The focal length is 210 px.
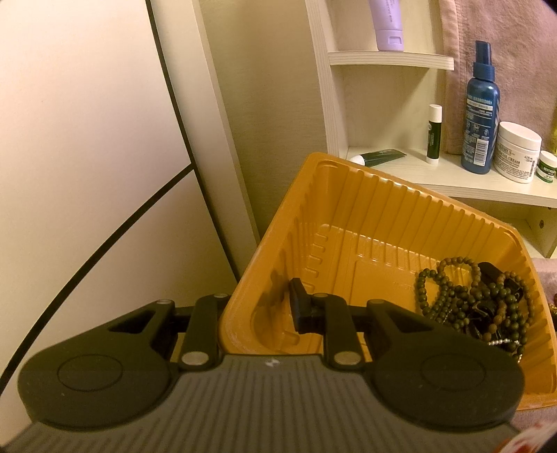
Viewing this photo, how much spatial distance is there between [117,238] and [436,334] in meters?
0.522

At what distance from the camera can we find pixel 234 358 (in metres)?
0.063

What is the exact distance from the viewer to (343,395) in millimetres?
46

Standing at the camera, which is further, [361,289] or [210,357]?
[361,289]

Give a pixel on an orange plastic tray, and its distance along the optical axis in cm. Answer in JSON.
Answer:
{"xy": [366, 223], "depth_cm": 23.8}

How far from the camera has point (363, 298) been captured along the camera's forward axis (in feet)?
0.650

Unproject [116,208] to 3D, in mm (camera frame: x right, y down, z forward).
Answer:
(-344, -36, 391)

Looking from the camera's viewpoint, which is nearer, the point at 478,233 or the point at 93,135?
the point at 478,233

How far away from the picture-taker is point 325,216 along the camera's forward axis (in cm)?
25.3

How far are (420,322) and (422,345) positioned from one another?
15mm

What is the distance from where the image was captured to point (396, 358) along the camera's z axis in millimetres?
54

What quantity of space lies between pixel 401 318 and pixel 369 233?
17.6 centimetres

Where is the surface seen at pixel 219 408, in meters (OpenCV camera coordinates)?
(-0.015, 0.044, 0.042)

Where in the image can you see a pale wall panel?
(87, 139)

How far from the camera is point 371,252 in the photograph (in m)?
0.235

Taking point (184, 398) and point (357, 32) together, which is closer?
point (184, 398)

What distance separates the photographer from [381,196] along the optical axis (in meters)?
0.220

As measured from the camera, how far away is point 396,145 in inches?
18.05

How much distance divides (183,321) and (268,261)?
64 millimetres
